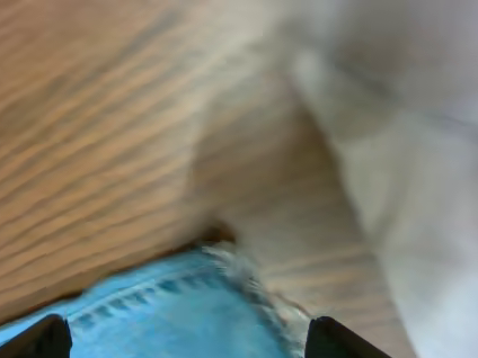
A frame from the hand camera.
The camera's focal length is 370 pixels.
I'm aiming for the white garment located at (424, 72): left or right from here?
right
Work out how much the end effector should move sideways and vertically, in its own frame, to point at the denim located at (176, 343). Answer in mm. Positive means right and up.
-6, -85
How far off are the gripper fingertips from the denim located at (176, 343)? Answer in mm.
116
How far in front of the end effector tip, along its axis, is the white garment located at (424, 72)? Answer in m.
0.061
